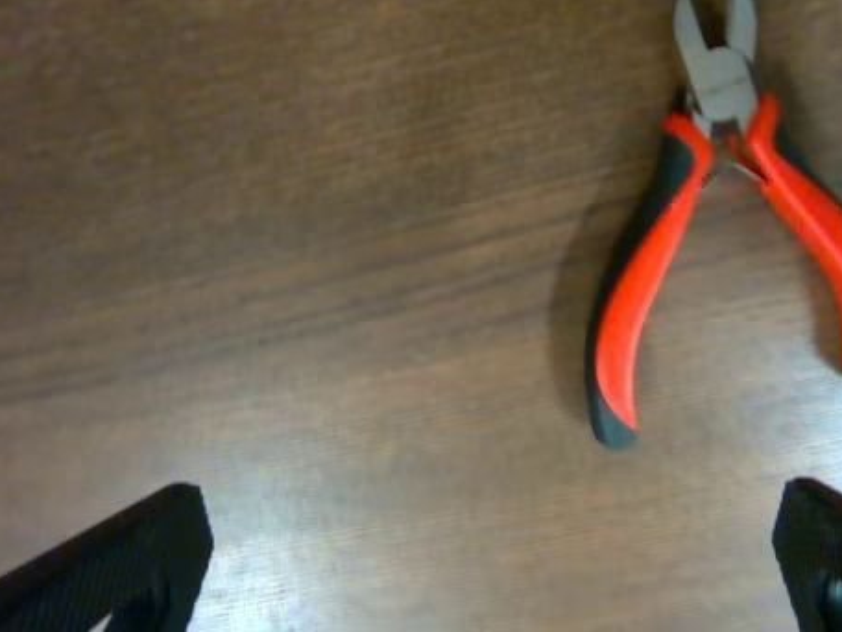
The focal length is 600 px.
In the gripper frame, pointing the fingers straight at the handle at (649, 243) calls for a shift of 36 mm to the right and 22 mm up.
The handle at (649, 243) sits 75 mm from the gripper's fingertips.
